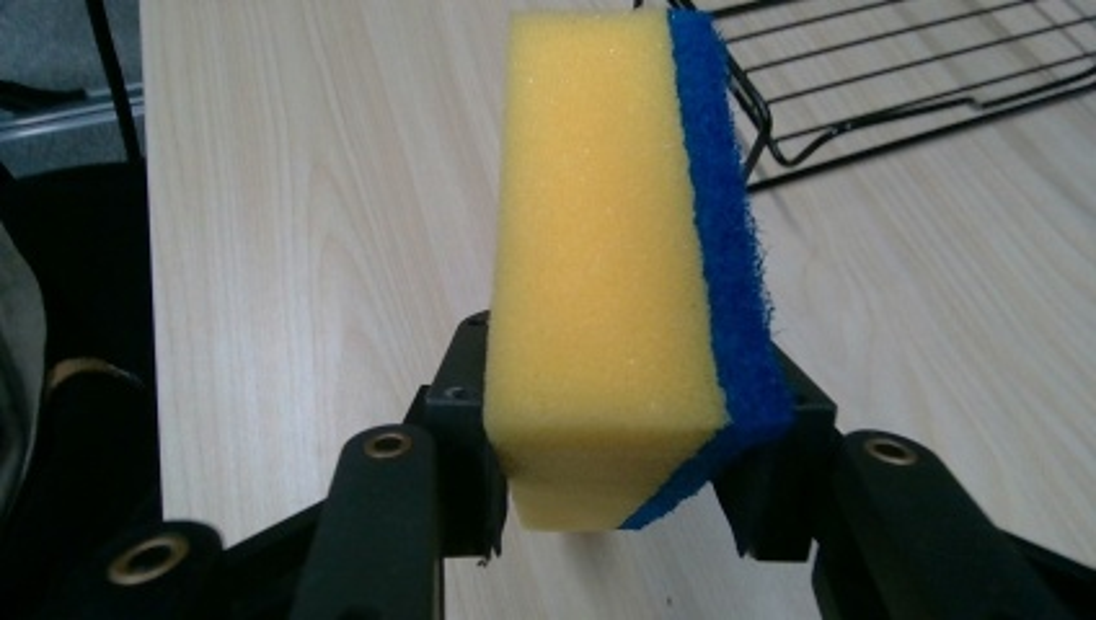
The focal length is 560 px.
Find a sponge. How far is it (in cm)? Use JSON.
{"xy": [637, 393], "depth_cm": 6.0}
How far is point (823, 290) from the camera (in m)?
0.218
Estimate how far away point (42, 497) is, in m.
0.258
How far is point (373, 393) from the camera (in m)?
0.198
